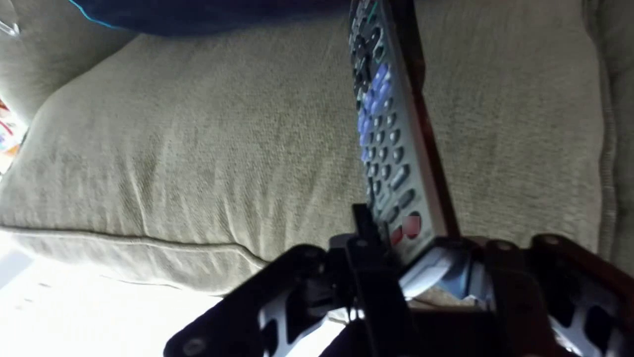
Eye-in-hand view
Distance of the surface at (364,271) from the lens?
about 10.4 cm
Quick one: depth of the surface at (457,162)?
about 28.4 cm
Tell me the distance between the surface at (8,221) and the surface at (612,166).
about 66.2 cm
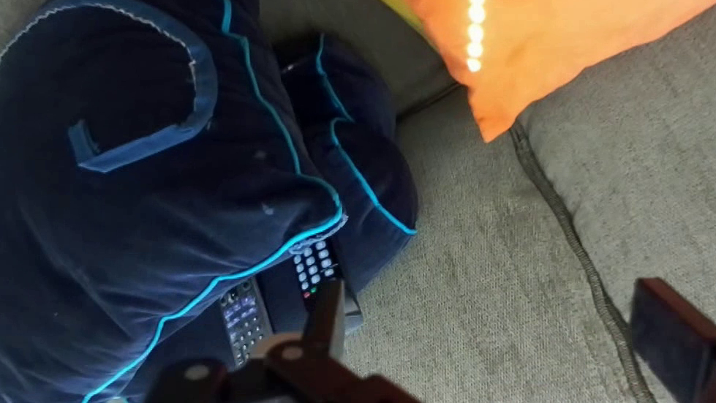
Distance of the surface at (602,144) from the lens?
about 55.9 cm
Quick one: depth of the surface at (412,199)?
about 55.6 cm
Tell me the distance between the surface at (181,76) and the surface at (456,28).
about 22.4 cm
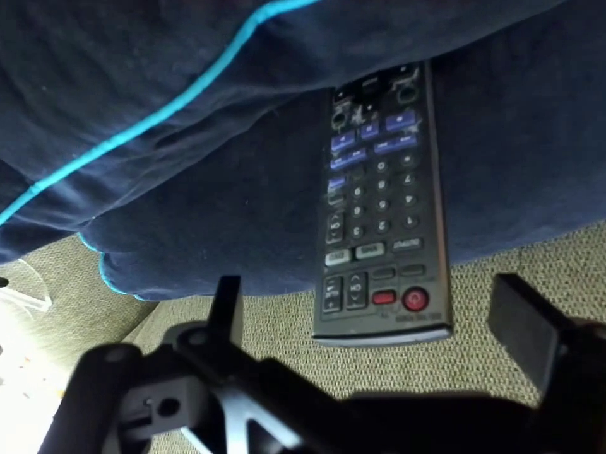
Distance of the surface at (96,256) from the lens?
about 44.8 cm
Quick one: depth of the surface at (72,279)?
about 45.0 cm
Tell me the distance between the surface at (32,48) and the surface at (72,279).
about 35.6 cm
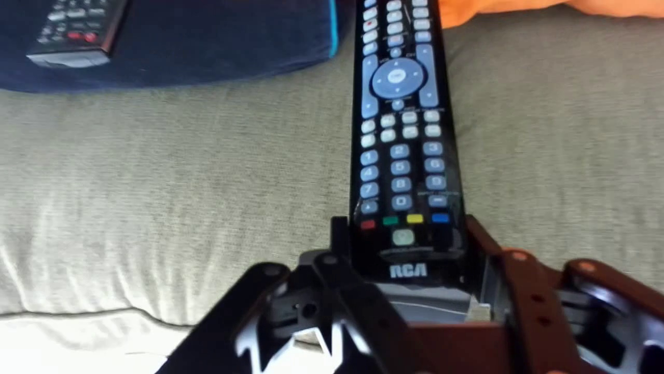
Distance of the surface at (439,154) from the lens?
about 15.7 cm
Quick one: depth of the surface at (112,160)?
about 37.8 cm
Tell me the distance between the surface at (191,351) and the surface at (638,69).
about 51.1 cm
